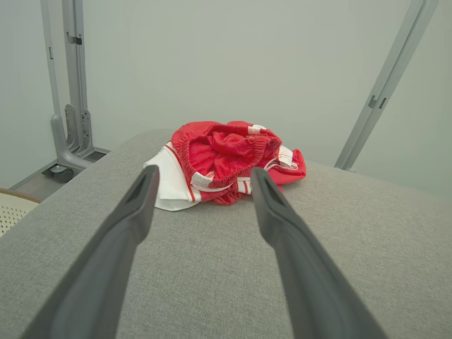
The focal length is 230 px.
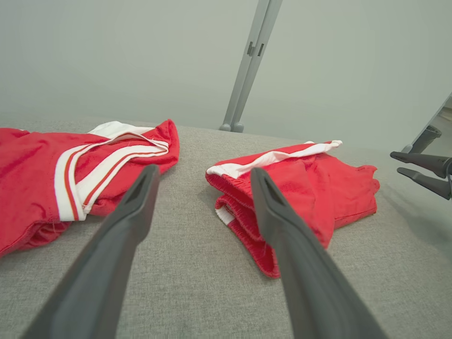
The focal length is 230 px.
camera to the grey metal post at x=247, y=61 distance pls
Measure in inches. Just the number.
25.8
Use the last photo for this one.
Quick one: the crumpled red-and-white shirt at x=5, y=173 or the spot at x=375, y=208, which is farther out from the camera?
spot at x=375, y=208
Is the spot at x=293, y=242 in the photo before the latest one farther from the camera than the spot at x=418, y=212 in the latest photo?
no
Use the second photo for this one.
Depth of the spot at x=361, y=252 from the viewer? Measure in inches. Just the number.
10.8
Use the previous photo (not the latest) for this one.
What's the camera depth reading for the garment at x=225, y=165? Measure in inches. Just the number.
11.7
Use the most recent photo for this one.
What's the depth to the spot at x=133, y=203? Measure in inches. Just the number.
3.1
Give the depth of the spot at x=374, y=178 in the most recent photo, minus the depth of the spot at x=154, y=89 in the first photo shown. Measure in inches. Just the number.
-11.7
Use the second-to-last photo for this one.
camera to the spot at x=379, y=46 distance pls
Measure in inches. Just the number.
25.7
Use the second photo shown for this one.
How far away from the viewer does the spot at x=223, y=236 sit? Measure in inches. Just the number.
9.2
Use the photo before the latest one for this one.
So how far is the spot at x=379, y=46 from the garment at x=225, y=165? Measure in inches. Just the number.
25.2
